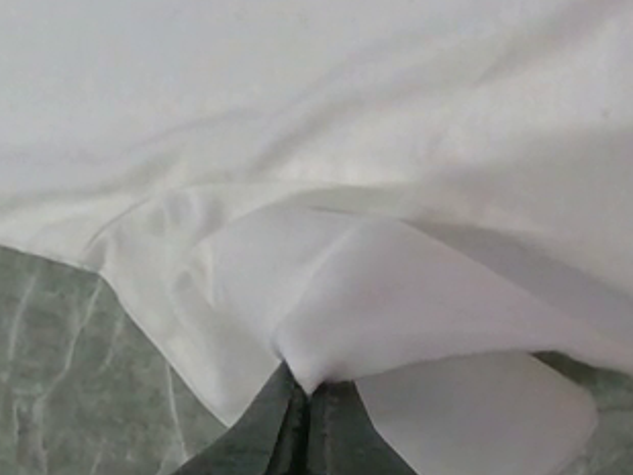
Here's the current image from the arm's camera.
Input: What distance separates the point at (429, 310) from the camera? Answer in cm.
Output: about 18.2 cm
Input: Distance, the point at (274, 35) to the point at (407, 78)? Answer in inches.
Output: about 1.8 in
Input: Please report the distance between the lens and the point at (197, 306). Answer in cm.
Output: about 27.8 cm
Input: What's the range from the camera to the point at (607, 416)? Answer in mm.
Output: about 223 mm
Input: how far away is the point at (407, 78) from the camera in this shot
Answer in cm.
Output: about 23.4 cm
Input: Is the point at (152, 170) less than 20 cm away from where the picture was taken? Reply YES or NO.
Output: NO
